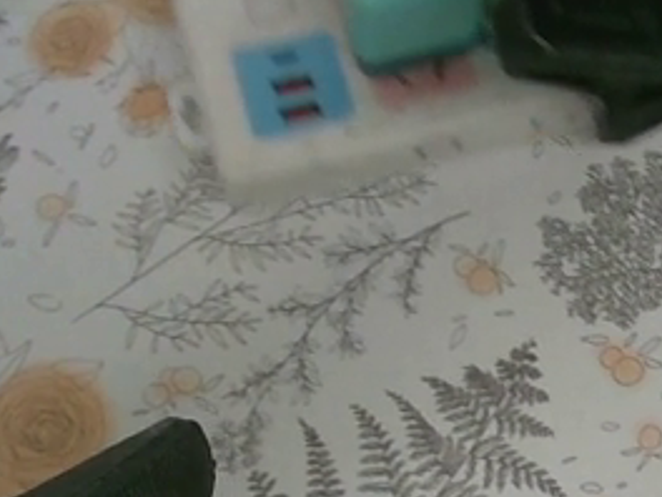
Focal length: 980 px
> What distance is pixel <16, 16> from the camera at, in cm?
38.4
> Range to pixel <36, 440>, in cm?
33.4
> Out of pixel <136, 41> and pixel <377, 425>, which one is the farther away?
pixel <136, 41>
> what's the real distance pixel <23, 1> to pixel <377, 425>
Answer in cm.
20.2
